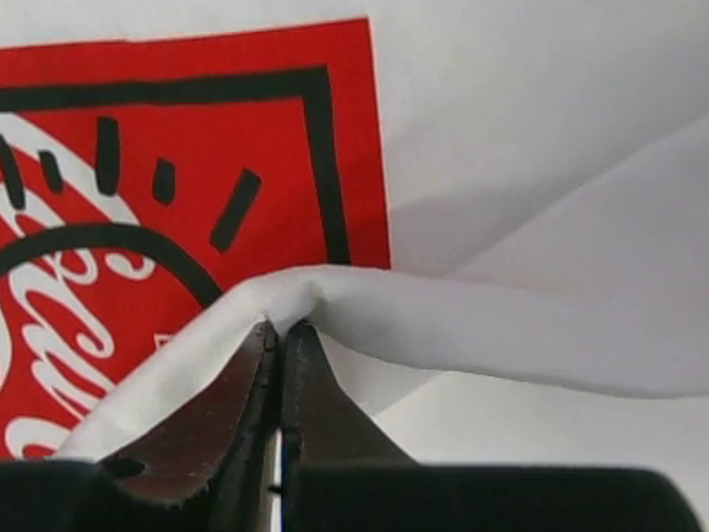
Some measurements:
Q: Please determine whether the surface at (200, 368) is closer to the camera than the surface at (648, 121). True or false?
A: false
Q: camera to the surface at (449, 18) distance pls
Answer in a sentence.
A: The camera depth at the surface at (449, 18) is 157 millimetres.
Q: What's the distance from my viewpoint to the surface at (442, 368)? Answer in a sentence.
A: The camera sees the surface at (442, 368) at a depth of 175 millimetres.
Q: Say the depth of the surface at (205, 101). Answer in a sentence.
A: Looking through the camera, the surface at (205, 101) is about 175 millimetres away.
